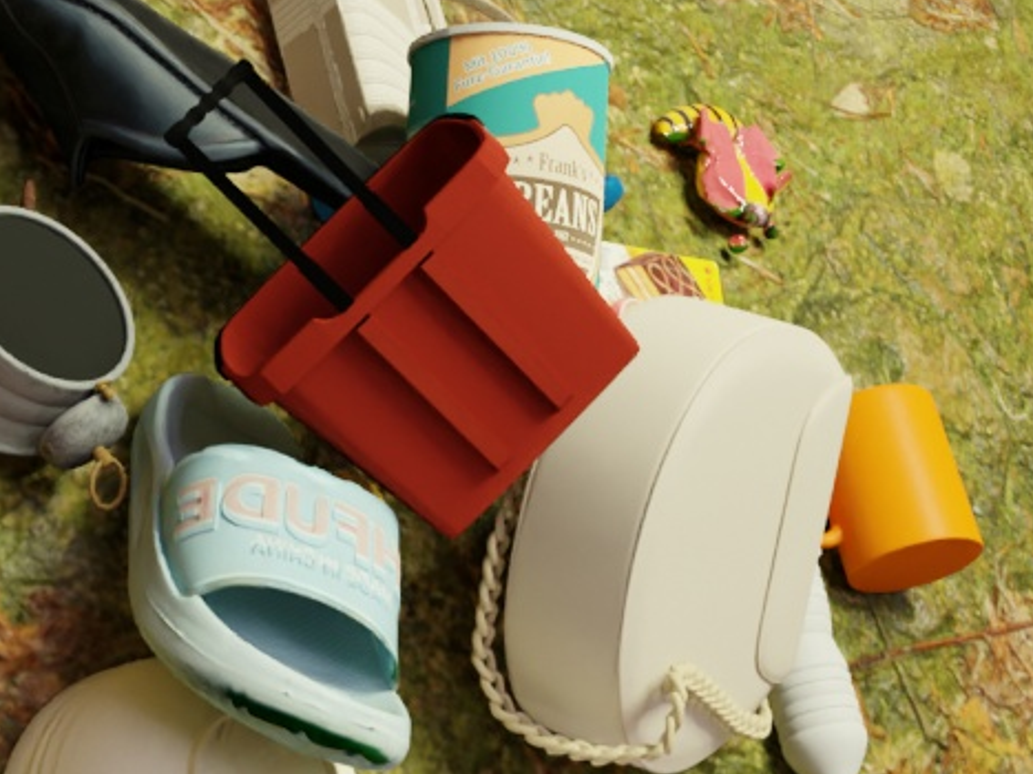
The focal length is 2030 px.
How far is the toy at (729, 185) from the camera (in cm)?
126.5
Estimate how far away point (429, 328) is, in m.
0.760
